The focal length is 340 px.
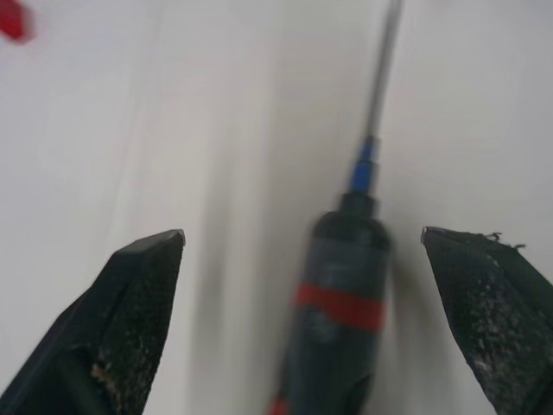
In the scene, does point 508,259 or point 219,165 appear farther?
point 219,165

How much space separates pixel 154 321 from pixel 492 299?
72 millimetres

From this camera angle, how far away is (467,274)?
75mm

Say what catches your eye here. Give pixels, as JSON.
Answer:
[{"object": "screwdriver", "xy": [341, 321]}]

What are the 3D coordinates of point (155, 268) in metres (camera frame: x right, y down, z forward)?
(-0.027, 0.013, 0.077)

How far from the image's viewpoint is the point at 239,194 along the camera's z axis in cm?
19.5

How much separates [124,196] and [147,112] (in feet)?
0.214

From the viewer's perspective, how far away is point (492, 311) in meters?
0.068

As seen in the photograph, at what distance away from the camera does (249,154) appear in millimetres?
201

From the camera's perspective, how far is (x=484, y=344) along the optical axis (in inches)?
2.80

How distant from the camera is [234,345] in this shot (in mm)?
164

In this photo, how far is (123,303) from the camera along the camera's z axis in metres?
0.063

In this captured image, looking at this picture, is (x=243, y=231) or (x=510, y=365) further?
(x=243, y=231)

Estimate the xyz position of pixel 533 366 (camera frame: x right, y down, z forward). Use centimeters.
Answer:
(4.5, 2.8, 5.9)

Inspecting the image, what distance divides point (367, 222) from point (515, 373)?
0.253 feet

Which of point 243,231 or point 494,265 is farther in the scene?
point 243,231

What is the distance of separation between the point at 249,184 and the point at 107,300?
0.450ft

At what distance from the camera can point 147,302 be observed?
7.2 centimetres
